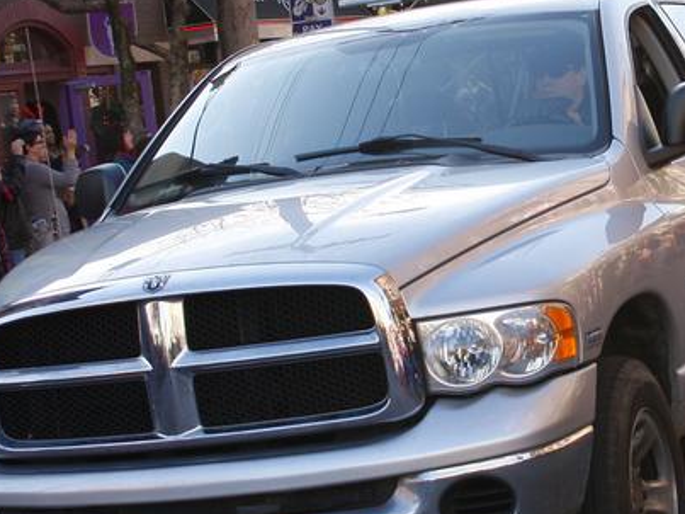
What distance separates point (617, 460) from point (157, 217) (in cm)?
164

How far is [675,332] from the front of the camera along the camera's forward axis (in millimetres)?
5068

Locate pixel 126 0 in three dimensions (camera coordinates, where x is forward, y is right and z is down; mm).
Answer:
(23188, -2956, -3527)

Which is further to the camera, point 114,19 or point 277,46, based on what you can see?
point 114,19

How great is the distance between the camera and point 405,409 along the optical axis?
416 centimetres

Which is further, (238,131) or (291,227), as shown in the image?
(238,131)

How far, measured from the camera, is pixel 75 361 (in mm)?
4472

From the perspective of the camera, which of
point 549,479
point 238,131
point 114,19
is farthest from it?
point 114,19

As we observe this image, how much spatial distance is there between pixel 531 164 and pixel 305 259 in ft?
3.60

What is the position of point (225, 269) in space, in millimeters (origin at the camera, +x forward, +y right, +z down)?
(4301, -296, 31)

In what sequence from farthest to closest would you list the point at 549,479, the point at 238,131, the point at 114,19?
1. the point at 114,19
2. the point at 238,131
3. the point at 549,479

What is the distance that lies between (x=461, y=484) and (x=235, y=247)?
2.92 feet

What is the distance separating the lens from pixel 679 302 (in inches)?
201

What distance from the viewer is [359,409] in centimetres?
421

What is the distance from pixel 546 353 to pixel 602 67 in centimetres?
153

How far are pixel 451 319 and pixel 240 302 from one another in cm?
54

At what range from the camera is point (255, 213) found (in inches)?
191

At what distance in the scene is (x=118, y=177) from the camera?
20.1 ft

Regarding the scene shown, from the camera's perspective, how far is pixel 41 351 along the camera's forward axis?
454 cm

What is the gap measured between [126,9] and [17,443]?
1891 centimetres

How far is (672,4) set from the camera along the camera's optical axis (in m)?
6.39

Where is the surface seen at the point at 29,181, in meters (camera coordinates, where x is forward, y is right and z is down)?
(13.96, -2.54, -0.63)
